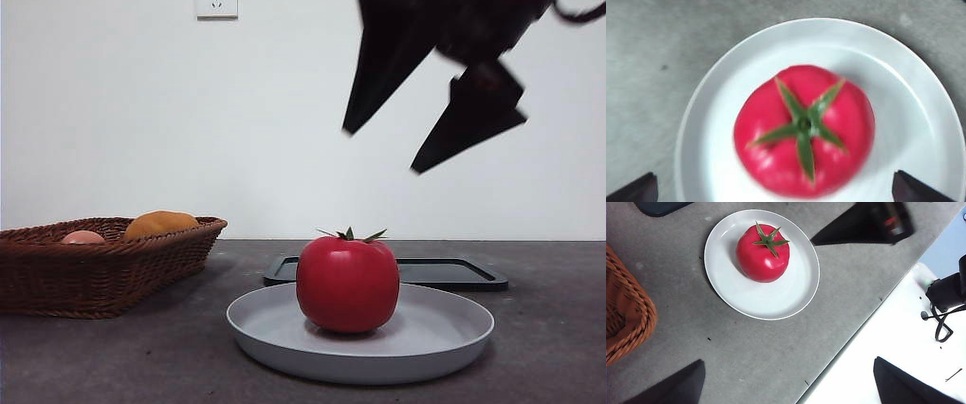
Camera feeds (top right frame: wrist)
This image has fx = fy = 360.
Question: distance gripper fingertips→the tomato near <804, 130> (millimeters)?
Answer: 70 mm

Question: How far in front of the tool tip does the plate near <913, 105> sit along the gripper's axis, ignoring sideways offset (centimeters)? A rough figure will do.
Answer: 11 cm

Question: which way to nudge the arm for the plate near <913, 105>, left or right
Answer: Right

